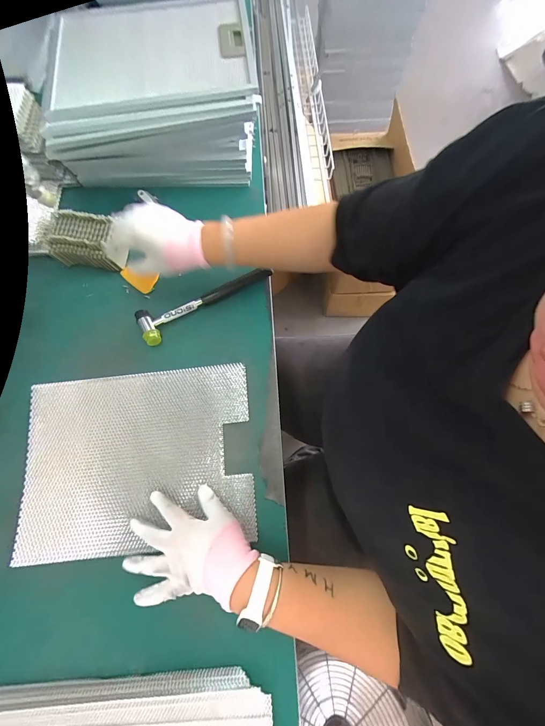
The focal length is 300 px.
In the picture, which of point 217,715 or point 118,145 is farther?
point 118,145

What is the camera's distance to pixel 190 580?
1.188 feet

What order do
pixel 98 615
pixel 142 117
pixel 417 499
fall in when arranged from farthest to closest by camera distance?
pixel 142 117, pixel 98 615, pixel 417 499

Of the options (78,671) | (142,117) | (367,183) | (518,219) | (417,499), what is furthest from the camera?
(367,183)

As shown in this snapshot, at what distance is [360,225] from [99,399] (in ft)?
1.456

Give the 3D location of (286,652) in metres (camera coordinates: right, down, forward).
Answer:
(0.018, 0.363, 0.373)

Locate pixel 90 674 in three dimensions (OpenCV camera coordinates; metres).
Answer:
(-0.223, 0.383, 0.366)

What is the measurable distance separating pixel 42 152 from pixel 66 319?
0.298 metres

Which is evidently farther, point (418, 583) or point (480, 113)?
point (480, 113)

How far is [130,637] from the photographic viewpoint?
397 millimetres

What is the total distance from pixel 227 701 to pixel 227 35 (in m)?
0.950

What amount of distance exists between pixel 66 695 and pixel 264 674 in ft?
0.756

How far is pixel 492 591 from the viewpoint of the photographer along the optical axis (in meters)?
0.190

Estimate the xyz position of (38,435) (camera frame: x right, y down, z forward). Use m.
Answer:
(-0.354, 0.110, 0.452)

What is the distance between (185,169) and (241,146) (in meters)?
0.113

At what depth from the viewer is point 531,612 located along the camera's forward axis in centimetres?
17.0

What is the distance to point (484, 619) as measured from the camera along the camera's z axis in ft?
0.634

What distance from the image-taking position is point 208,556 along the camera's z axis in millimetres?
347

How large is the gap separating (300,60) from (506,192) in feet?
4.458

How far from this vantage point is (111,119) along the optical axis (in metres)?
0.464

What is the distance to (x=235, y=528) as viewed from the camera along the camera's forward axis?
363 mm

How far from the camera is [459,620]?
20.9 cm

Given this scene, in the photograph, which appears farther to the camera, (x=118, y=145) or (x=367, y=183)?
(x=367, y=183)
